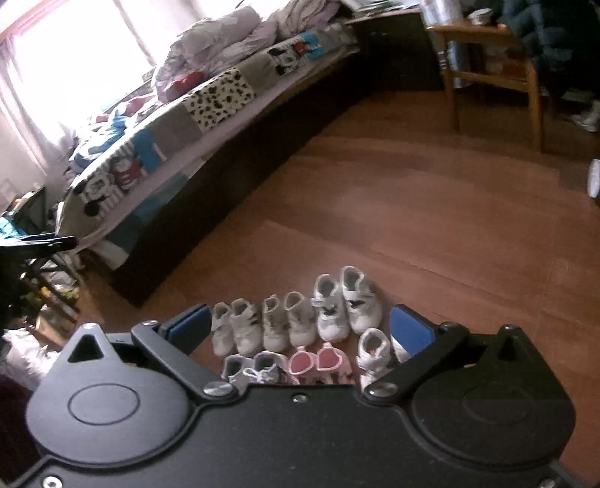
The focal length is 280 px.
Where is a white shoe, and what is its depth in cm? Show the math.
Position in the image: (363, 307)
Opposite edges: (345, 301), (375, 294)
Apparent size = √((375 − 345)² + (301 − 294)²) = 31 px
Actual size ≈ 6.7 cm
Distance from the camera = focal length × actual size ÷ apparent size = 280 × 6.7 ÷ 31 = 60.5 cm
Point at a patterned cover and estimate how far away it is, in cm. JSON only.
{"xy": [117, 175], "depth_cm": 82.2}
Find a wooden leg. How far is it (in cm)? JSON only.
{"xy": [449, 78], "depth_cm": 82.1}
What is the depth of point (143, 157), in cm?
88.0
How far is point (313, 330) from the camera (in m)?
0.614
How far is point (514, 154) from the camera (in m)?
0.730
